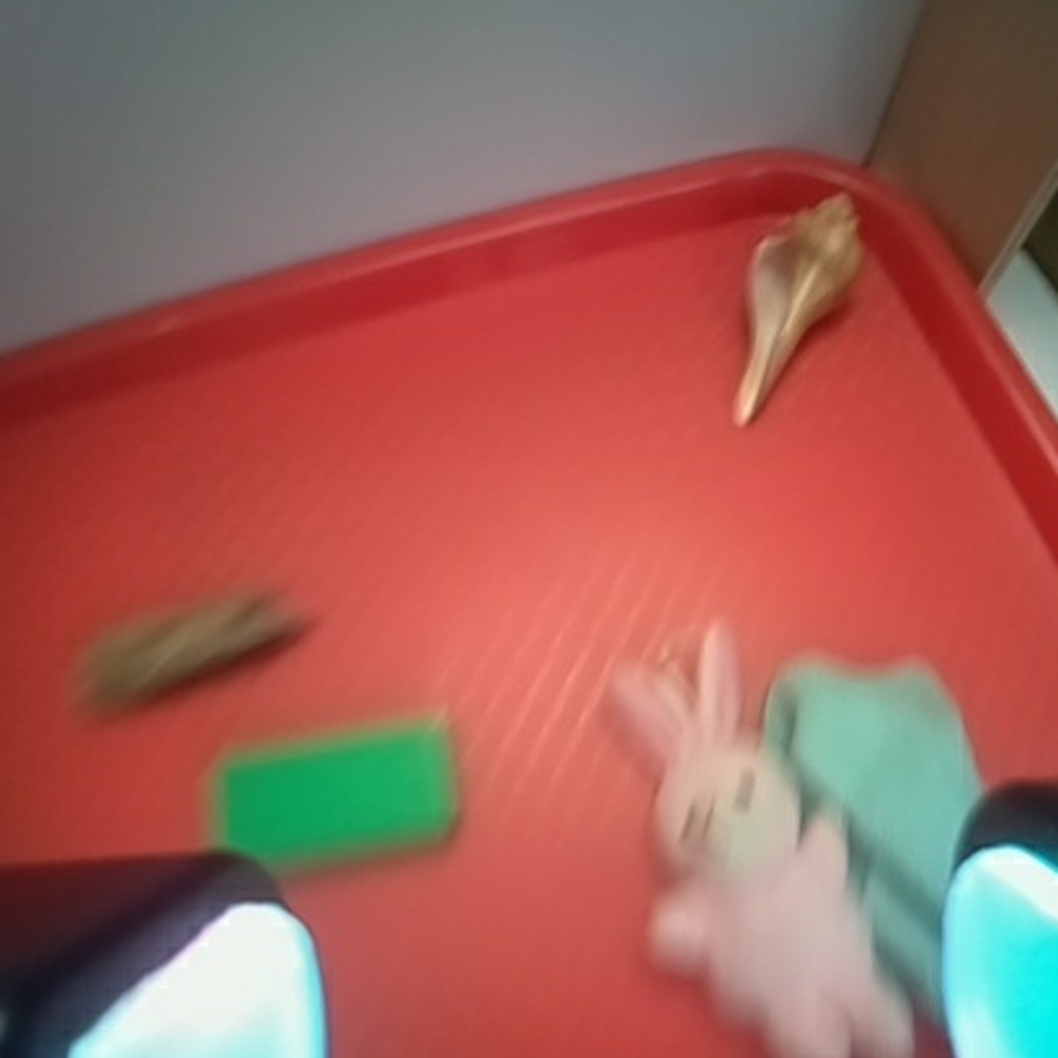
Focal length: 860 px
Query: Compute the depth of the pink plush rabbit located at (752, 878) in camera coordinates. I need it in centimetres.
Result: 21.2 centimetres
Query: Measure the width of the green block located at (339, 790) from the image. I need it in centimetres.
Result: 3.6 centimetres
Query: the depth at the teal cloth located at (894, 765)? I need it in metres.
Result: 0.225 metres
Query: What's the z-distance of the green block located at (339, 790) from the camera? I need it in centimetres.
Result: 22.8 centimetres
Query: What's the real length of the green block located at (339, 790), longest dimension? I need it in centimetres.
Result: 6.9 centimetres
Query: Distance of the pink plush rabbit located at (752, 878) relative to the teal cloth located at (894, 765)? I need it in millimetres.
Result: 49 millimetres
